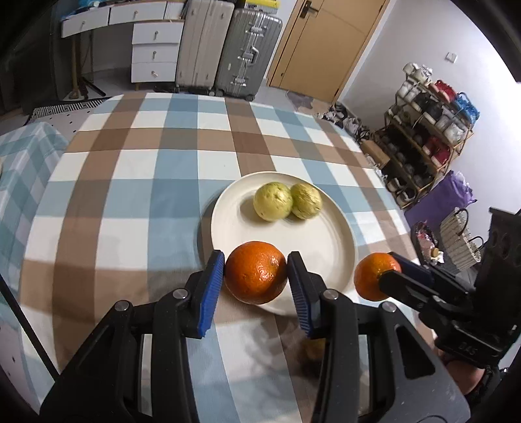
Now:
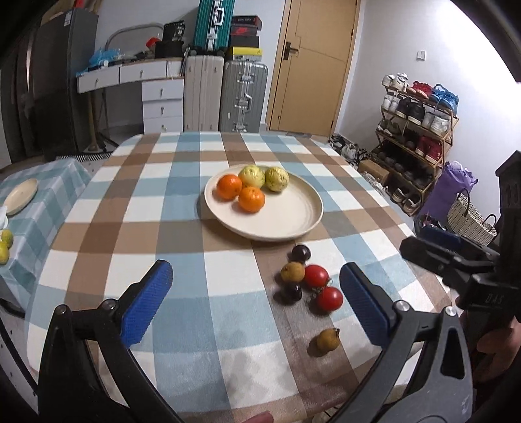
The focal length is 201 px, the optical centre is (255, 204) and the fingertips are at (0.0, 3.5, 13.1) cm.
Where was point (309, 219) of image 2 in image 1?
[338, 264]
